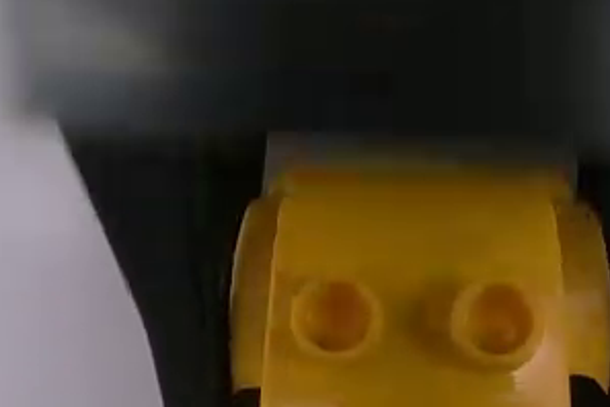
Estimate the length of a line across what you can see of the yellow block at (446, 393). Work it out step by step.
Actual size ≈ 3.2 cm
Edge pixels: (261, 393), (567, 393)
Size in the image = 567 − 261 = 306 px
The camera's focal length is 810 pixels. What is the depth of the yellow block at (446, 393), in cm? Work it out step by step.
Depth = focal length × actual size ÷ size in the image = 810 × 3.2 ÷ 306 = 8.5 cm
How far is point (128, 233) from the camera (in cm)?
10.1
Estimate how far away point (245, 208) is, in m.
0.112
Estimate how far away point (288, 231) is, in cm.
9.2
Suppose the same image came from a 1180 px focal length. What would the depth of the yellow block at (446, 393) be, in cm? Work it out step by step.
Depth = focal length × actual size ÷ size in the image = 1180 × 3.2 ÷ 306 = 12.3 cm
